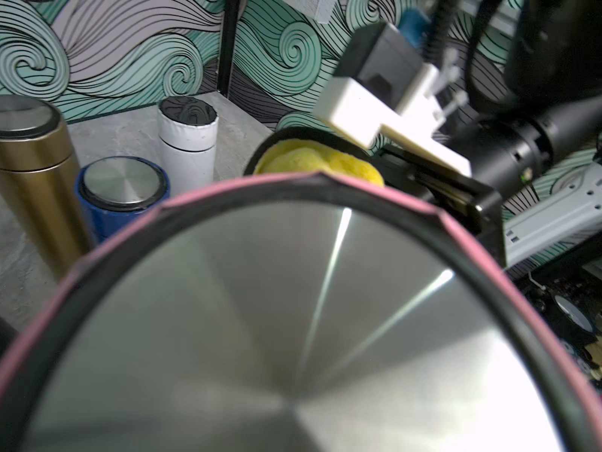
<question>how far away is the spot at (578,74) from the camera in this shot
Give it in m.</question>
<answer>Maybe 0.137 m.</answer>
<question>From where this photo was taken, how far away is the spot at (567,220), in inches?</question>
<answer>It's about 13.7 in away.</answer>
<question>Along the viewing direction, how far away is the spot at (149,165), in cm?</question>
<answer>The camera is 21.0 cm from the spot at (149,165).</answer>
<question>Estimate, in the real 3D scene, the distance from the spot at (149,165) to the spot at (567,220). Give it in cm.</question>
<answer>Around 50.0 cm.</answer>
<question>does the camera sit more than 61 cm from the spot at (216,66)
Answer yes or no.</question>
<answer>Yes</answer>
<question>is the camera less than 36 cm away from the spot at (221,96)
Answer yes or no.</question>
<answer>No</answer>
